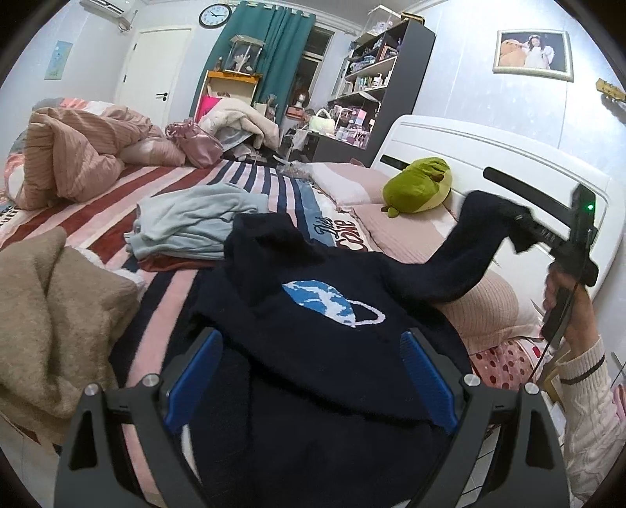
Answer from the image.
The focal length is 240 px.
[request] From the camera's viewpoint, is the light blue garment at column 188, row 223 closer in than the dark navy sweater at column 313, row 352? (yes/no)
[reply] no
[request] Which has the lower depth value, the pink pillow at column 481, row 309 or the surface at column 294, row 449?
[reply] the surface at column 294, row 449
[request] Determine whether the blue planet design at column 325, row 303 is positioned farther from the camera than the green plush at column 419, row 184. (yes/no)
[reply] no
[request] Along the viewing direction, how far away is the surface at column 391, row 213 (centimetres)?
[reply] 78.1 centimetres
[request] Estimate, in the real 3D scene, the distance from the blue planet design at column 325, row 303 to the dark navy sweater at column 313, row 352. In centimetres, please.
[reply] 11.5 centimetres
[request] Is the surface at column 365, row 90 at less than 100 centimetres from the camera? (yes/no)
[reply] no
